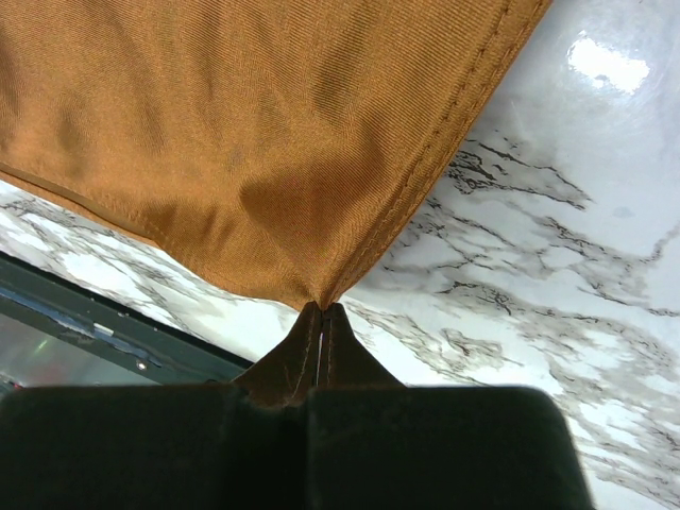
finger-to-cloth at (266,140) gap = 62 mm
